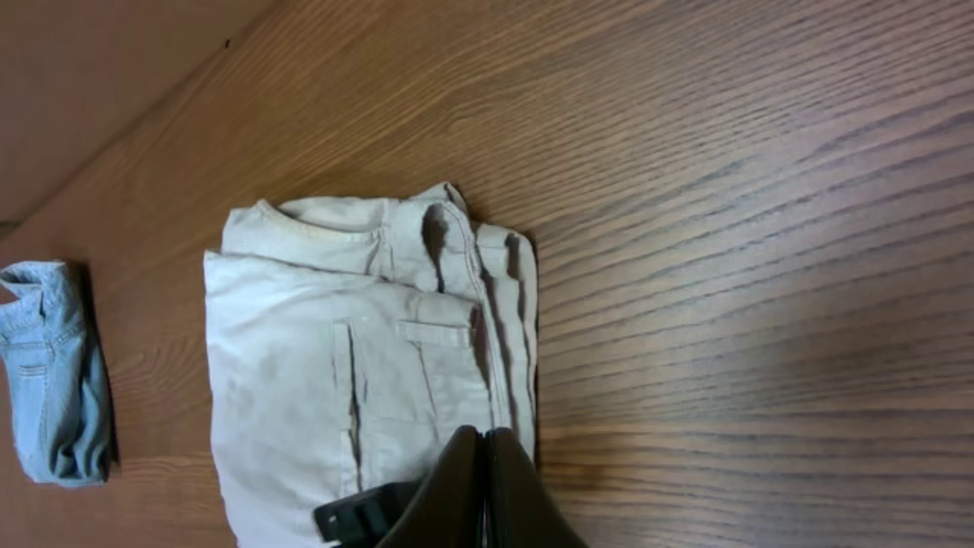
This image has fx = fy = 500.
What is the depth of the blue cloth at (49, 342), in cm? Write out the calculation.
Real size: about 28.7 cm
Edges: (37, 263), (72, 485)
Size in pixels = sqrt((72 - 37)^2 + (485 - 263)^2) = 225 px
Depth = focal length * real size / size in pixels = 500 * 28.7 / 225 = 63.8 cm
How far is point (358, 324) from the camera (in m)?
0.34
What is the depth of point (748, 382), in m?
0.24
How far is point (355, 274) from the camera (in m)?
0.34
